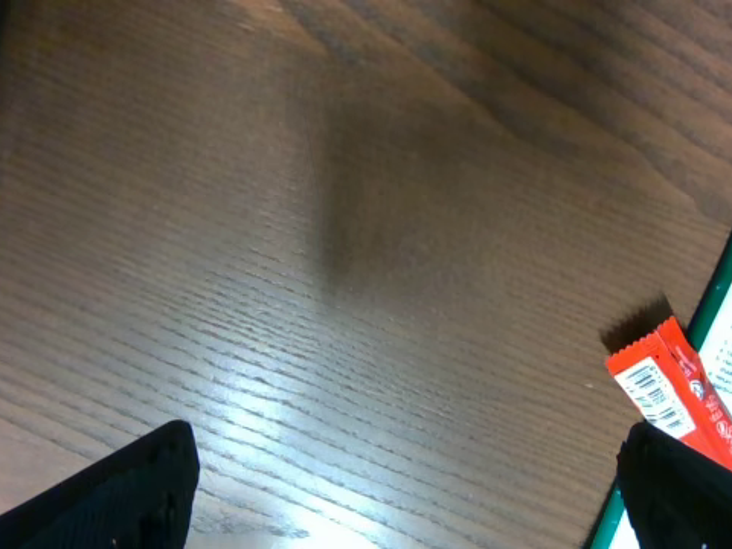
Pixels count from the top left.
How far does the surface at (55, 449) lie from the point of view of this shot? Round it.
21 centimeters
What's the distance between the surface at (676, 363) and the surface at (55, 449)? Round it.
25 centimeters
Range to the surface at (676, 363)? Round it.
18 centimeters
What distance is the surface at (298, 89) from the camera at? Round it.
19 centimeters
I want to know how far the surface at (571, 273) is from the surface at (166, 84). Round it.
17 centimeters
For this image, is the surface at (41, 104) less than 9.1 centimeters away from the camera? Reply YES or NO.
NO
Say the depth of the surface at (711, 144). Round it.
19 centimeters
